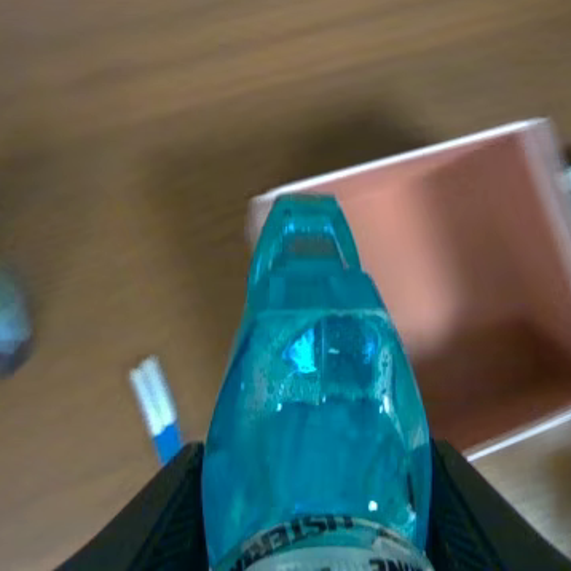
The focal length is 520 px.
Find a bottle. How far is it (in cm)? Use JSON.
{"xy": [315, 482], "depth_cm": 7.2}
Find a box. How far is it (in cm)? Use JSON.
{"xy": [460, 206], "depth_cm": 42.9}
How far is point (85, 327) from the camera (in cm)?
36.9
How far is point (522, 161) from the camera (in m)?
0.36
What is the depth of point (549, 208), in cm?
35.4
